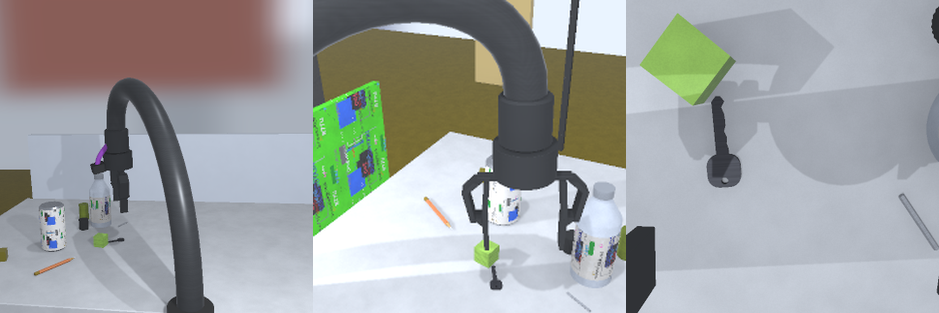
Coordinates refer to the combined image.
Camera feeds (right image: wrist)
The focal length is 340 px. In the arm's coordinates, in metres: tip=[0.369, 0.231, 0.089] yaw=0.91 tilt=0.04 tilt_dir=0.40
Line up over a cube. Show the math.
Cube: at (687, 61)
Going straight down, the gripper lands at: (787, 188)
Gap right in the image ≈ -0.051 m
Gap up in the image ≈ 0.067 m
Image right, in the arm's axes = (cos(yaw), sin(yaw)) = (cos(0.91), sin(0.91)) = (0.614, 0.790)
Image up, in the arm's axes = (-sin(yaw), cos(yaw)) = (-0.790, 0.614)
Move = gap right × image right + gap up × image up = -0.051 × (0.614, 0.790) + 0.067 × (-0.790, 0.614) = (-0.084, 0.001) m
Goal = tip + move = (0.369, 0.231) + (-0.084, 0.001) = (0.285, 0.232) m
Length of the move = √((-0.084)² + 0.001²) = 0.084 m
Lined up to begin with (within 0.02 m)? 0.084 ≥ 0.02, so no
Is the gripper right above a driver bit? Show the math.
Driver bit: at (918, 221)
Going straight down, the gripper lands at: (787, 188)
Gap right in the image ≈ 0.083 m
Gap up in the image ≈ -0.018 m
Image right, in the arm's axes = (cos(yaw), sin(yaw)) = (cos(0.91), sin(0.91)) = (0.614, 0.790)
Image up, in the arm's axes = (-sin(yaw), cos(yaw)) = (-0.790, 0.614)
Move = gap right × image right + gap up × image up = 0.083 × (0.614, 0.790) + (-0.018) × (-0.790, 0.614) = (0.065, 0.055) m
Goal = tip + move = (0.369, 0.231) + (0.065, 0.055) = (0.434, 0.286) m
Length of the move = √(0.065² + 0.055²) = 0.085 m
Lined up (within 0.02 m)? 0.085 ≥ 0.02, so no
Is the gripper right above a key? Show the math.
Key: at (722, 156)
Going straight down, the gripper lands at: (787, 188)
Gap right in the image ≈ -0.037 m
Gap up in the image ≈ 0.018 m
Image right, in the arm's axes = (cos(yaw), sin(yaw)) = (cos(0.91), sin(0.91)) = (0.614, 0.790)
Image up, in the arm's axes = (-sin(yaw), cos(yaw)) = (-0.790, 0.614)
Move = gap right × image right + gap up × image up = -0.037 × (0.614, 0.790) + 0.018 × (-0.790, 0.614) = (-0.037, -0.018) m
Goal = tip + move = (0.369, 0.231) + (-0.037, -0.018) = (0.332, 0.213) m
Length of the move = √((-0.037)² + (-0.018)²) = 0.041 m
Lined up (within 0.02 m)? 0.041 ≥ 0.02, so no
